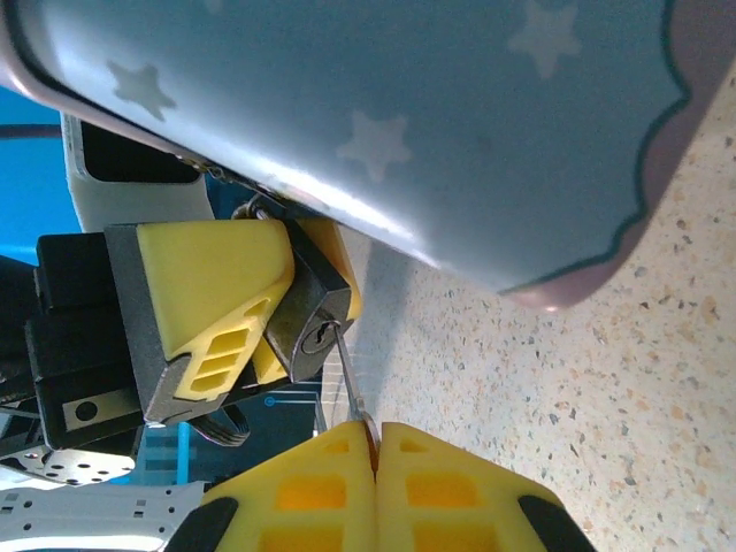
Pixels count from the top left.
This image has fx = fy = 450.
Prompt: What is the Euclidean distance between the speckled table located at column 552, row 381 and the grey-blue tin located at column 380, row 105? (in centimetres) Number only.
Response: 12.4

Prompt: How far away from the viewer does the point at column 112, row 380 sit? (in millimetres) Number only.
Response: 148

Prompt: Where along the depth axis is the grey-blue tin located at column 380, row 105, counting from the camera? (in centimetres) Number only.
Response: 4.0

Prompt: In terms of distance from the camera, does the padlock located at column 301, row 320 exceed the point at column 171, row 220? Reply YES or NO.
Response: NO

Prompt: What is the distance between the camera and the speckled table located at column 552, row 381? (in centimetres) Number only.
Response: 14.0

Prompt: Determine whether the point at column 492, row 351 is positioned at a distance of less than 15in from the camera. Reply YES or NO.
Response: YES

